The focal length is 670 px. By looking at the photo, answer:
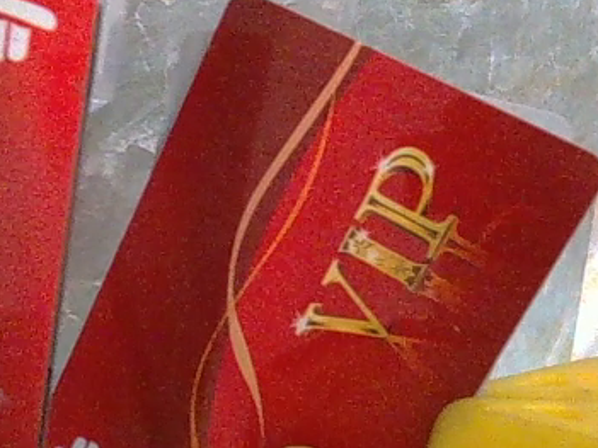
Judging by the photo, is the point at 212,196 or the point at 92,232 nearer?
the point at 212,196

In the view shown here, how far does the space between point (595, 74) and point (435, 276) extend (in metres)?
0.338

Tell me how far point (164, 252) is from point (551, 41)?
271mm

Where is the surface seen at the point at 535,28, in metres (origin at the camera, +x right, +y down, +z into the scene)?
(0.104, -0.086, 0.300)

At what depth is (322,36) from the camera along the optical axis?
89mm

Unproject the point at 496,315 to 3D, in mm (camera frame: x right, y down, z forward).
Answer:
(25, 12, 86)

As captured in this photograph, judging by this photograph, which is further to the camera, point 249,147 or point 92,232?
point 92,232

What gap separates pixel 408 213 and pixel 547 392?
1.16 inches

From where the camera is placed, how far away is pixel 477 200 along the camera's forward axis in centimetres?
8.5

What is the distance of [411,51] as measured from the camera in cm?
22.5

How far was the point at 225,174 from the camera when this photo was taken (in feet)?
0.312

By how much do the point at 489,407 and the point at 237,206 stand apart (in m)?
0.042

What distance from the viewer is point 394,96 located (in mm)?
86

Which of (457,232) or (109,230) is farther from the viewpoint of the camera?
(109,230)

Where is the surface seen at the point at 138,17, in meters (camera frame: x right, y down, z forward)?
(-0.034, -0.043, 0.139)

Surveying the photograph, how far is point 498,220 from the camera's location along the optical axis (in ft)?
0.279

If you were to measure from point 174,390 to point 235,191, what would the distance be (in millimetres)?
31

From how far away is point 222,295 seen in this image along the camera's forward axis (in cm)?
9.5

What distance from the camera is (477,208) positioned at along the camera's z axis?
0.085 m

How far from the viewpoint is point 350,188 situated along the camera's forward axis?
0.088m
